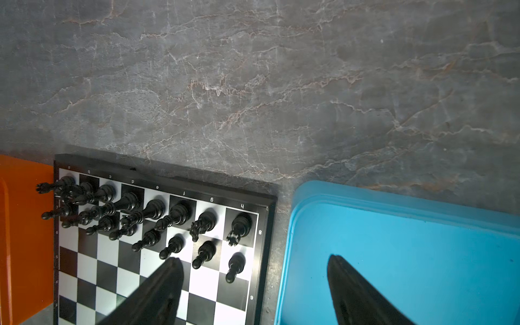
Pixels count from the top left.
hmm, the shallow blue plastic tray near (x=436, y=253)... left of my hand or right? Use a full sentence.
Answer: To line up with the shallow blue plastic tray, the gripper must shift right.
sideways move needed to align with the black pawn near (x=206, y=249)? Use a full sentence.
Answer: Centering the tool tip on the black pawn near (x=206, y=249) calls for a sideways translation of 4.5 cm left.
How far ahead, along the approach direction, is the black pawn near (x=206, y=249) from the gripper fingers? Use a full sentence.
Answer: For the fingertips to be even with the black pawn near (x=206, y=249), the arm must advance 6.2 cm.
How far in front of the end effector tip, along its axis, is the shallow blue plastic tray? Use a full sentence.
Answer: Depth-wise, along the approach, the shallow blue plastic tray lies in front of the fingers by 3.9 cm.
5 cm forward along the gripper axis — would that still leave it short of the board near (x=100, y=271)?
Answer: yep
